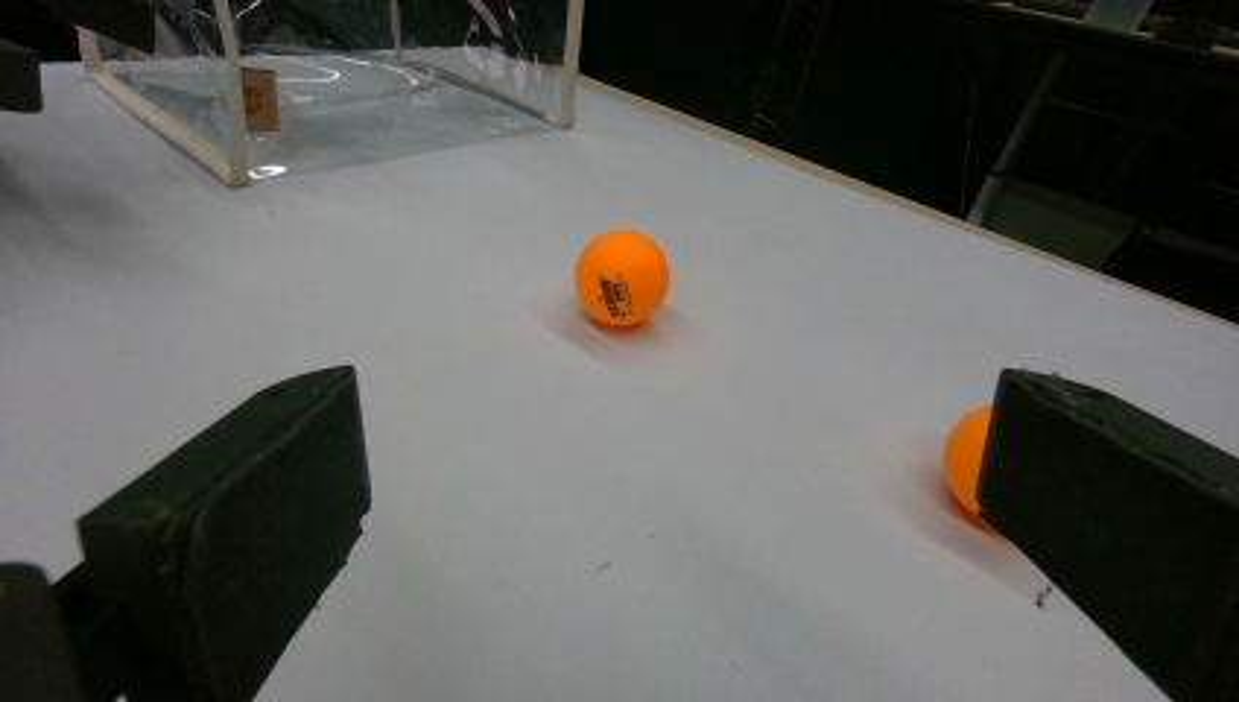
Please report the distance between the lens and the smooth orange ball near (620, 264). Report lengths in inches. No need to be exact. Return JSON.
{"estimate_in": 10}
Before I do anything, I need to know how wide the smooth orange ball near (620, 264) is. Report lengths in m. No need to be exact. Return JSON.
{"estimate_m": 0.04}
